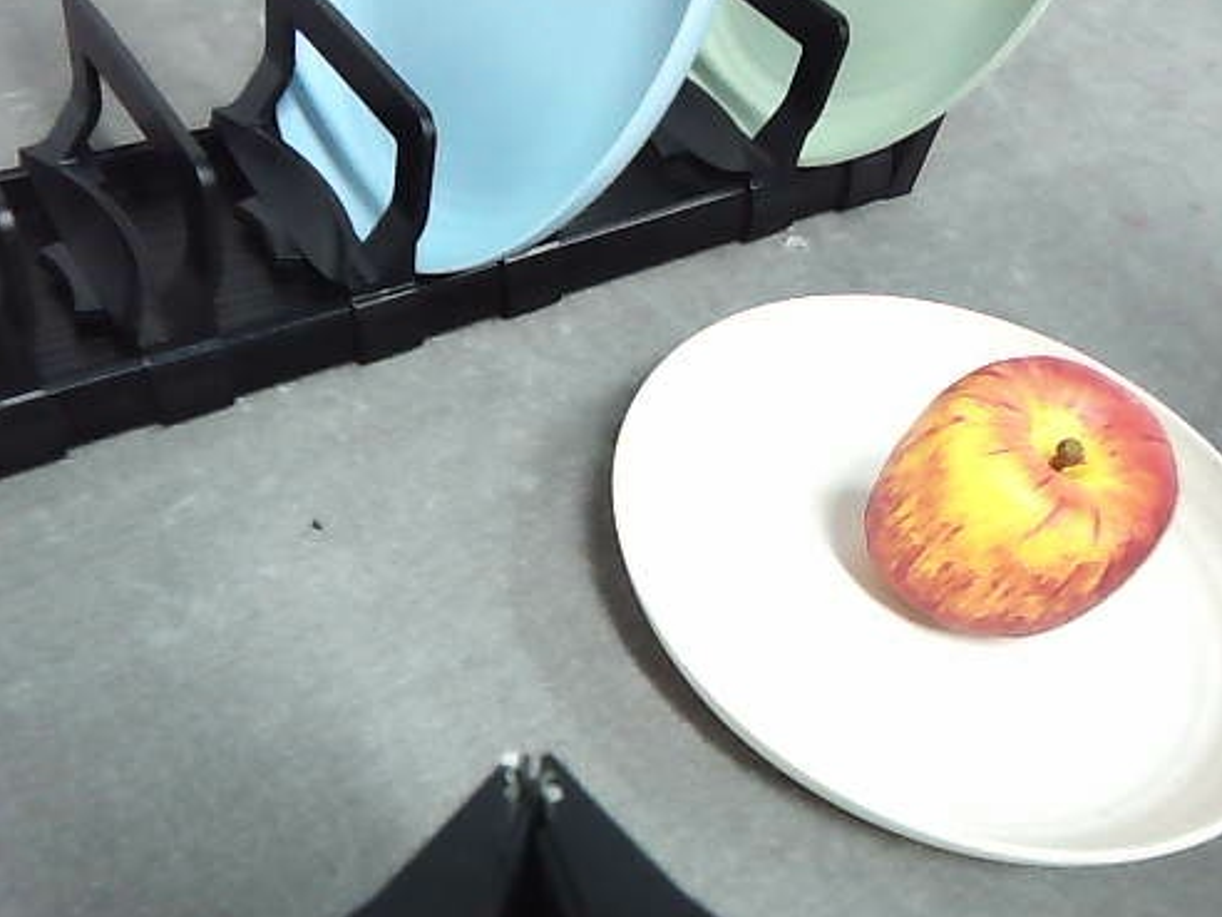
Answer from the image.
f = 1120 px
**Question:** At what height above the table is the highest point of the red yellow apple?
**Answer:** approx. 70 millimeters

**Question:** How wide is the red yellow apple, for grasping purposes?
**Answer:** approx. 80 millimeters

